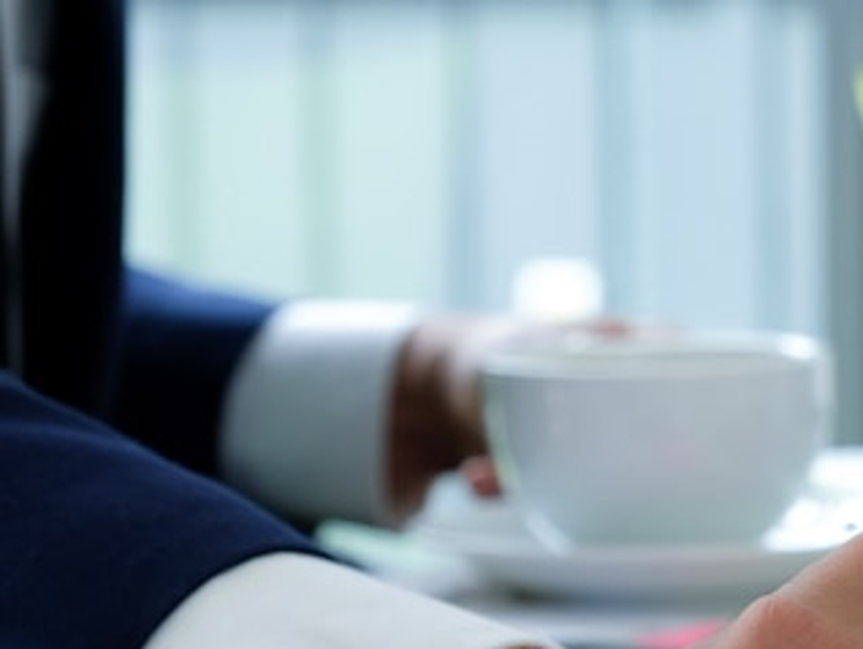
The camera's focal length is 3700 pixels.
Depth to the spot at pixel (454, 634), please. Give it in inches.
31.2 in
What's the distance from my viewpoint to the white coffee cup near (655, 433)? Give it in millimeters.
1049 mm
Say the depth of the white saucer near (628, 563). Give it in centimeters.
104.1 cm
